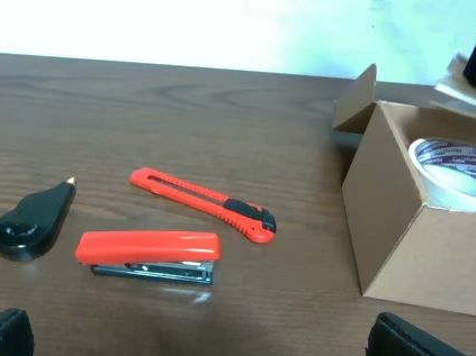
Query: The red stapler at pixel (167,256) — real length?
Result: About 0.099 metres
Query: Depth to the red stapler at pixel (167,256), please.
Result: About 0.255 metres
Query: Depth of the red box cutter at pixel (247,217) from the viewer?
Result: About 0.319 metres
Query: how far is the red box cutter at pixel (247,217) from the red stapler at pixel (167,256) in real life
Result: About 0.094 metres
